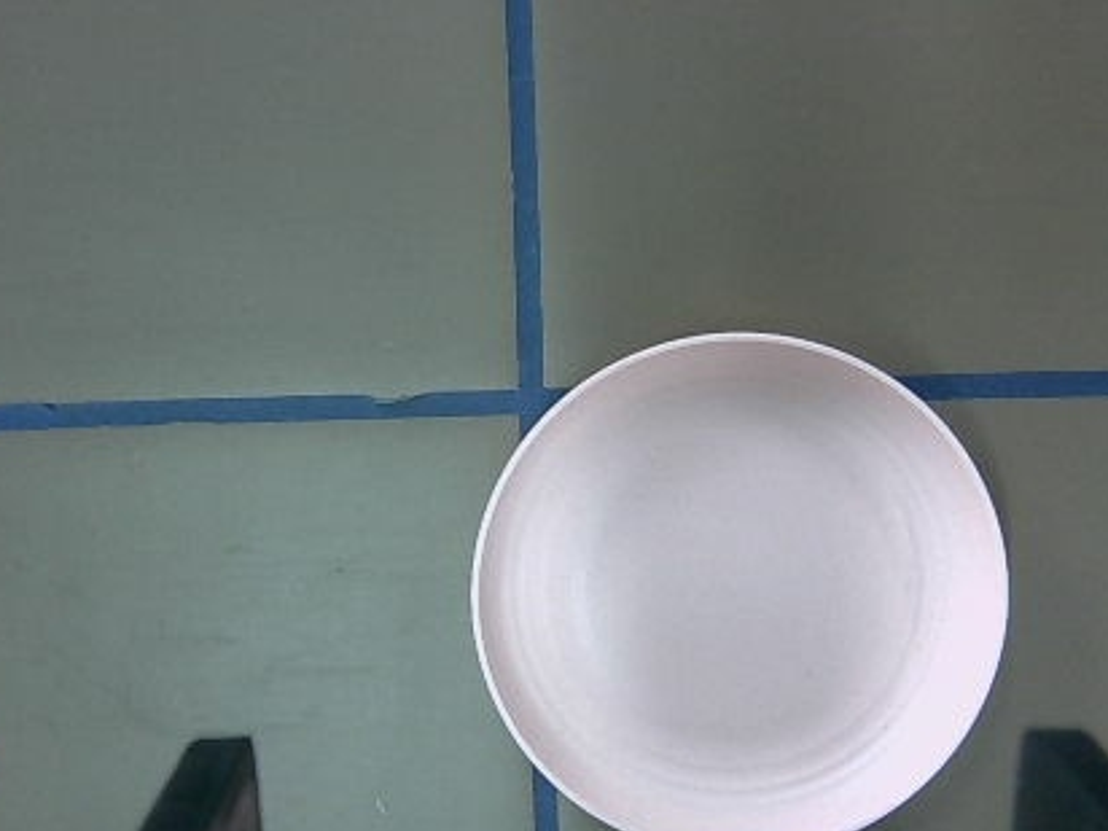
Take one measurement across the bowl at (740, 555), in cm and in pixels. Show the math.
Actual size ~ 19.7 cm
Edges: (471, 595), (1007, 595)
Apparent size = 1007 - 471 = 536 px
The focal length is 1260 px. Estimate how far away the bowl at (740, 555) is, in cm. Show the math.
Depth = focal length * actual size / apparent size = 1260 * 19.7 / 536 = 46.3 cm
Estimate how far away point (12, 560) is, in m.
0.503
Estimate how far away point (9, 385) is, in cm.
49.4
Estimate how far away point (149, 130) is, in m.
0.480
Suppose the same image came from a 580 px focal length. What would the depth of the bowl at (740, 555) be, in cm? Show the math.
Depth = focal length * actual size / apparent size = 580 * 19.7 / 536 = 21.3 cm
